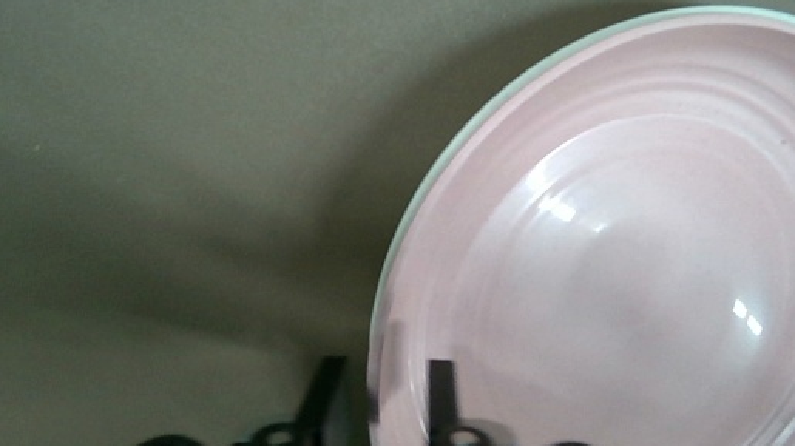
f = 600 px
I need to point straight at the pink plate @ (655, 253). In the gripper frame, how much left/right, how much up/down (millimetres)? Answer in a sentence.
To center the pink plate @ (655, 253) on the tool axis, the gripper moves 85 millimetres right and 39 millimetres up.

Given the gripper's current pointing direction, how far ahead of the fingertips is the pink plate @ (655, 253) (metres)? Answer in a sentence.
Depth-wise, along the approach, the pink plate @ (655, 253) lies in front of the fingers by 0.03 metres.

